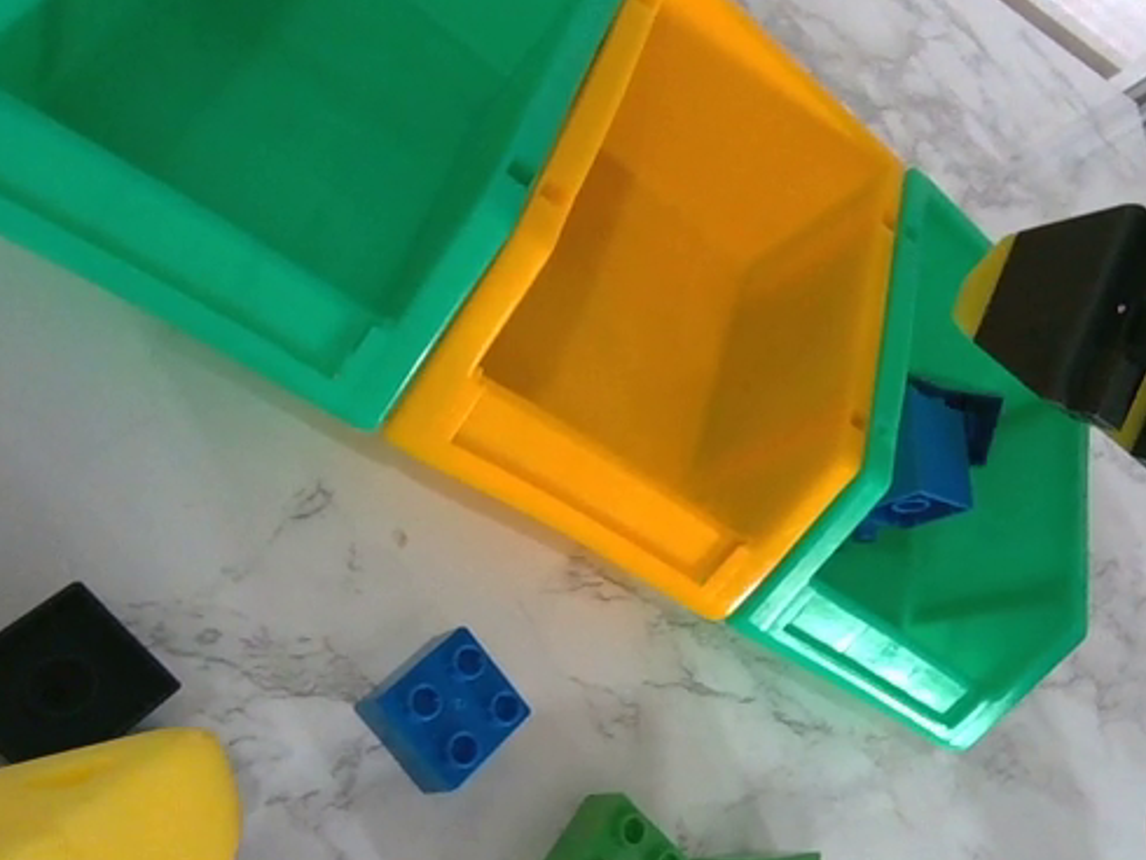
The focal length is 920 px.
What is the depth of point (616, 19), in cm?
26.5
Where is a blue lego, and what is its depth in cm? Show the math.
Location: (445, 711)
Endpoints: (396, 755), (500, 668)
Apparent size = √((500 − 396)² + (755 − 668)²) = 136 px
Physical size ≈ 3.4 cm
Depth = focal length × physical size ÷ apparent size = 920 × 3.4 ÷ 136 = 23.0 cm
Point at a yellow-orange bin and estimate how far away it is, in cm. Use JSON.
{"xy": [649, 379], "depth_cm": 33.6}
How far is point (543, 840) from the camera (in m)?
0.266
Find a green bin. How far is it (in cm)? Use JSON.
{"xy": [284, 141], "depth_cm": 27.5}
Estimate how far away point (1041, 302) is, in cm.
27.0
